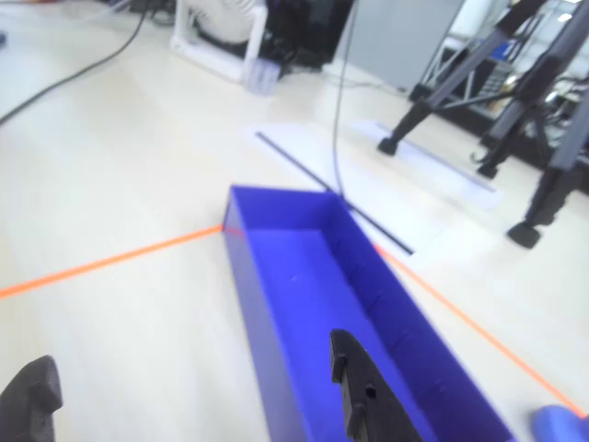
depth at pixel x=248, y=386 (m) = 0.23
pixel x=317, y=409 depth from viewpoint (m) = 0.22
direct distance pixel x=302, y=211–pixel x=172, y=378 (m) = 0.21
pixel x=424, y=392 camera depth (m) = 0.24
